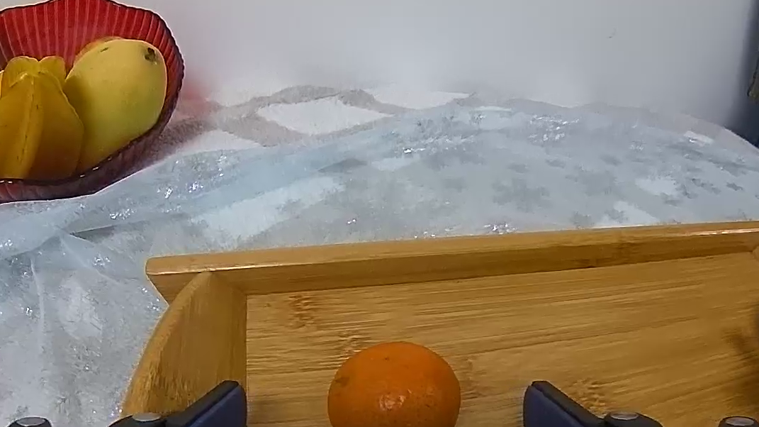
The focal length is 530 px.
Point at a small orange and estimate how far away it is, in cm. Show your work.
Location: (392, 396)
Opposite edges: (327, 403), (459, 403)
Span in pixels = 459 - 327 = 132 px
Real span ≈ 4.0 cm
Depth = focal length · real span / span in pixels = 530 · 4.0 / 132 = 16.1 cm
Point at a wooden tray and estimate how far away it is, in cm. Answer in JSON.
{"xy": [645, 320], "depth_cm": 22.5}
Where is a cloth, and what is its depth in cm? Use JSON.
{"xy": [10, 310], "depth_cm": 21.5}
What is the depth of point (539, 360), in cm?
20.5
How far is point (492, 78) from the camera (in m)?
0.55
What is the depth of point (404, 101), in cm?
49.9
